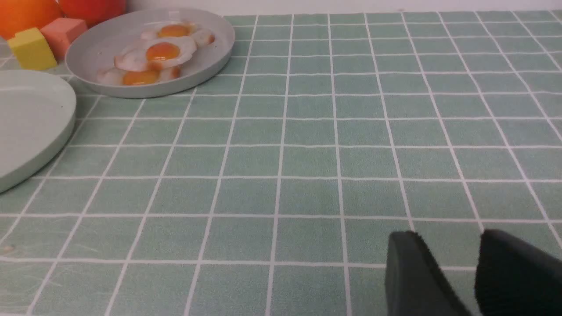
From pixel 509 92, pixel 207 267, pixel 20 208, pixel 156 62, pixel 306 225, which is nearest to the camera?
pixel 207 267

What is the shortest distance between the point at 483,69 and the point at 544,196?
7.28 inches

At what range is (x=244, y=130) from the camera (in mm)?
370

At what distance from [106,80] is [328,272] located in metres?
0.322

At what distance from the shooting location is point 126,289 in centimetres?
25.4

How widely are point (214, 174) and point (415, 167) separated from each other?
6.47 inches

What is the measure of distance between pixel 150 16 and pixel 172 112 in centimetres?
20.0

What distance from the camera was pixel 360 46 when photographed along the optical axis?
480 mm

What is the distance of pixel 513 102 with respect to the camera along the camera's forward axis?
0.383m

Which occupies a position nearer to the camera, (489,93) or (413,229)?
(413,229)

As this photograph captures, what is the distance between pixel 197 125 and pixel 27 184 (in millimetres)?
147

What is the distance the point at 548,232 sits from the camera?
10.70 inches

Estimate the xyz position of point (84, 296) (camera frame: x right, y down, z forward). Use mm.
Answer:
(-129, 83, 252)

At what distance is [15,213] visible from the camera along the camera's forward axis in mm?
306

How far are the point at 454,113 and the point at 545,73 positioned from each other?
0.422 ft

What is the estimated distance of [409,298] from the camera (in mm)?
84

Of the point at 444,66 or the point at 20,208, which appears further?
the point at 444,66

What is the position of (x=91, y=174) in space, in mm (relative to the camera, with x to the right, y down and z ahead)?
(-165, 8, 333)

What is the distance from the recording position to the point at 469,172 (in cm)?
31.7

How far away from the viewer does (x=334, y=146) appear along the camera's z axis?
0.347 meters

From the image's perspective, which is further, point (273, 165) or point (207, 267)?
point (273, 165)

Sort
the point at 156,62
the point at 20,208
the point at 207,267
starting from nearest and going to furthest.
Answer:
the point at 207,267
the point at 20,208
the point at 156,62

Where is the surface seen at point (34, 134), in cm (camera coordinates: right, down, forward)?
(-23.5, -2.9, 36.9)
